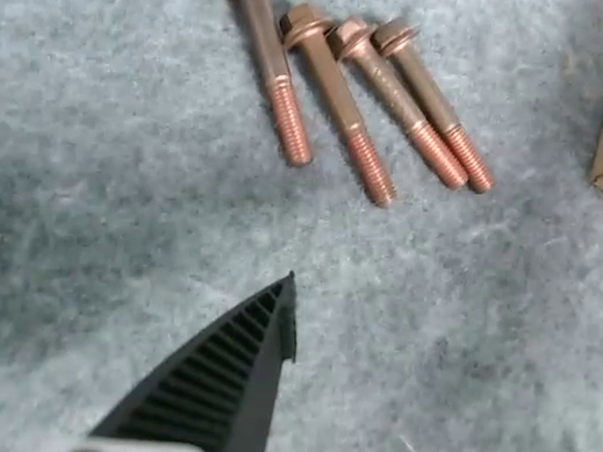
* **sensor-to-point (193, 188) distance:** 16.7 centimetres.
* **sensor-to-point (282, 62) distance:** 18.0 centimetres.
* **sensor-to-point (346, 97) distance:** 18.4 centimetres.
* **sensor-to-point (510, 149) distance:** 21.9 centimetres.
